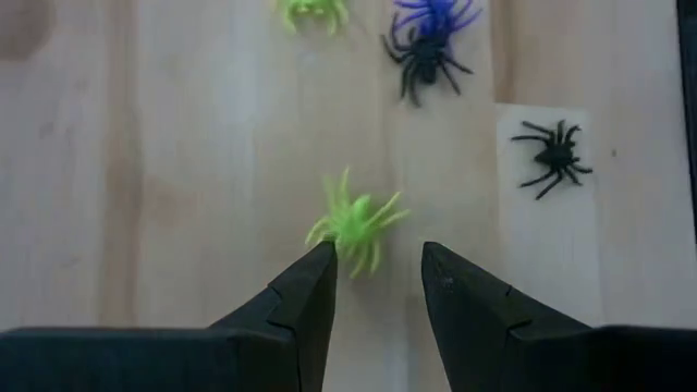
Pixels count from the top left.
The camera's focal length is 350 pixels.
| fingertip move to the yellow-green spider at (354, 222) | Left by 9 mm / up by 7 mm / forward by 12 mm. |
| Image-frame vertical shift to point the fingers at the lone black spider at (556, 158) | Up. |
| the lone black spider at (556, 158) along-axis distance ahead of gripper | 39 mm. |
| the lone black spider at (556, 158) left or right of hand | Right. |
